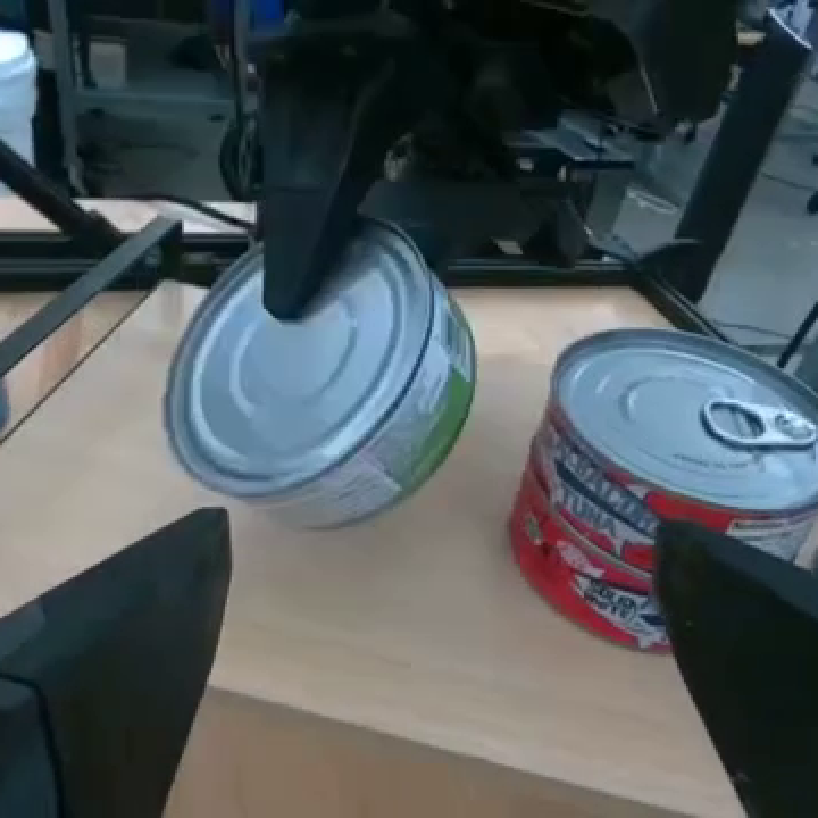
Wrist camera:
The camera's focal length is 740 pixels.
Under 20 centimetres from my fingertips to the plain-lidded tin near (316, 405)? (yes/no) Yes
